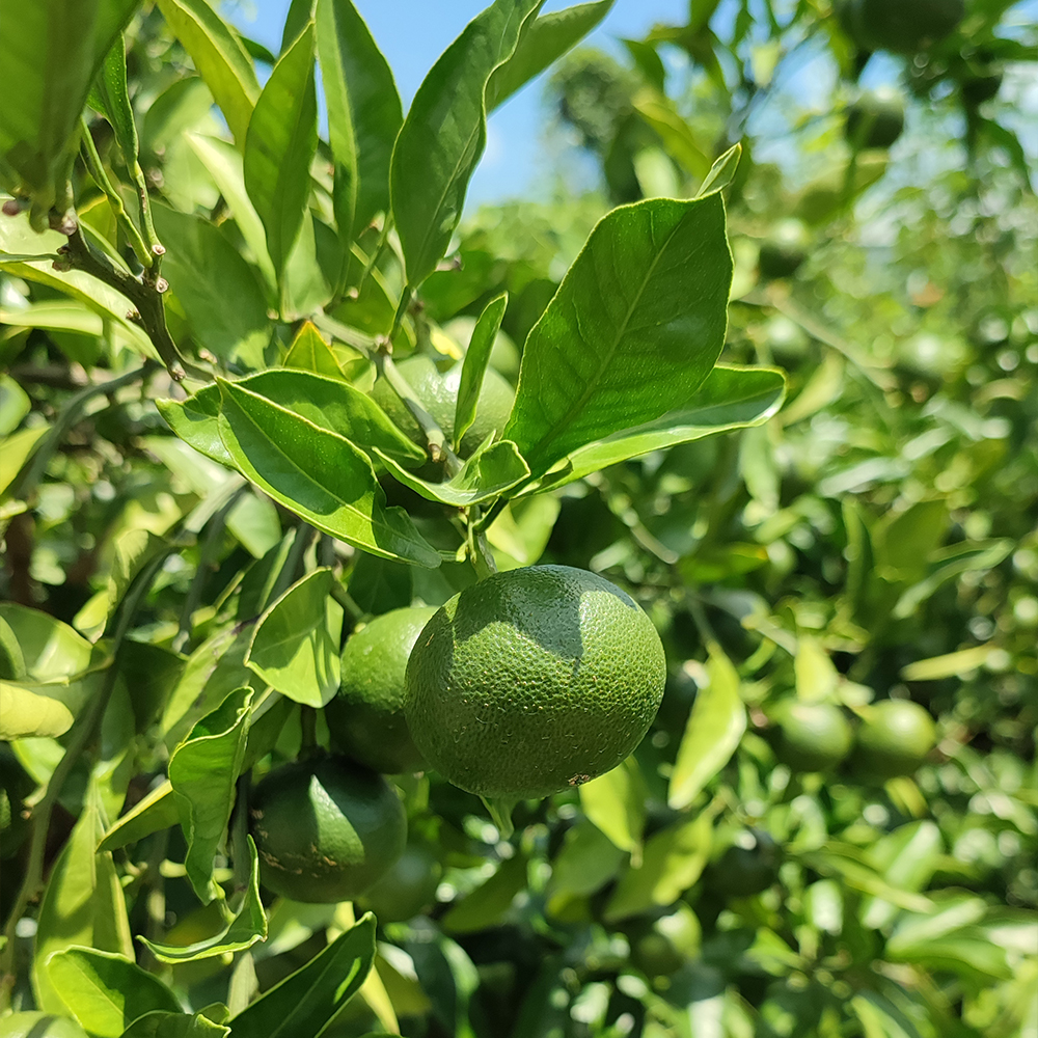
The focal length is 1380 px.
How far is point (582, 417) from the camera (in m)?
0.274
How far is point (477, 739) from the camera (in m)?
0.268
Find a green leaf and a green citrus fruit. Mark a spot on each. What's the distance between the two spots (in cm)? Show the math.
Green leaf: at (625, 328), depth ≈ 26.0 cm
Green citrus fruit: at (534, 682), depth ≈ 26.6 cm
Difference across the image ≈ 7.0 cm
Depth difference = 26.6 - 26.0 = 0.6 cm
Straight-line distance = √(difference across the image² + depth difference²) = √(7.0² + 0.6²) = 7.0 cm
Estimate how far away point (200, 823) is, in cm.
27.0
